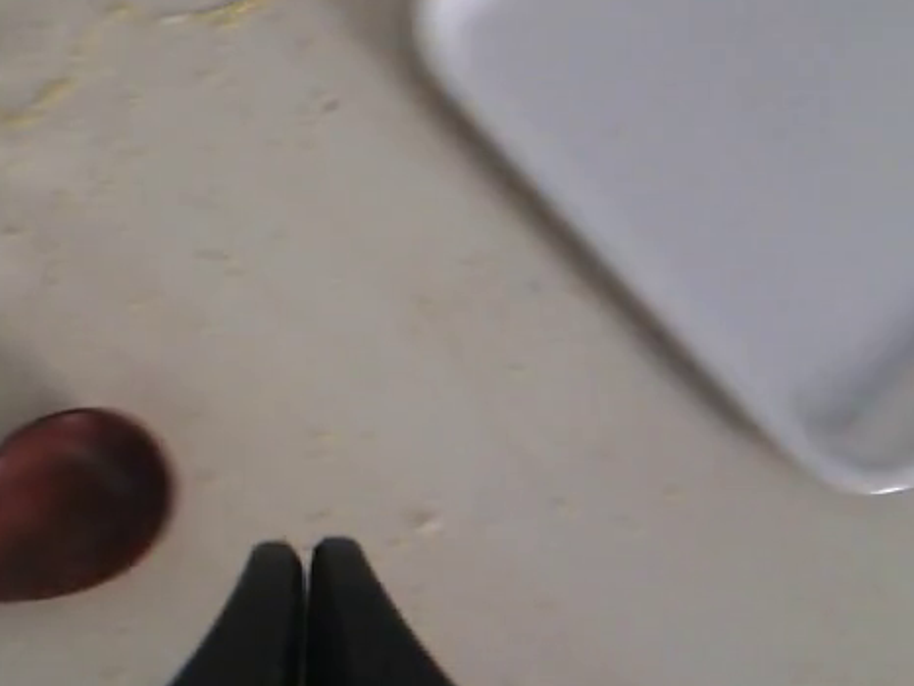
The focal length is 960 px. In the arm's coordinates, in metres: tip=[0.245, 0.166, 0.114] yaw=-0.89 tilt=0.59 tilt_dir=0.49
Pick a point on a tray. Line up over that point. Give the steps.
Tray: pixel (709, 179)
Where the gripper would land: (237, 588)
Gap right in the picture ≈ 0.138 m
Gap up in the picture ≈ 0.123 m
Picture right, in the arm's axes = (cos(yaw), sin(yaw)) = (cos(-0.89), sin(-0.89)) = (0.629, -0.777)
Picture up, in the arm's axes = (-sin(yaw), cos(yaw)) = (0.777, 0.629)
Move = gap right · picture right + gap up · picture up = 0.138 · (0.629, -0.777) + 0.123 · (0.777, 0.629) = (0.182, -0.030) m
Target = tip + move = (0.245, 0.166) + (0.182, -0.030) = (0.427, 0.136) m
Length of the move = √(0.182² + (-0.030)²) = 0.184 m
Lined up before the move (within 0.02 m)? 0.184 ≥ 0.02, so no
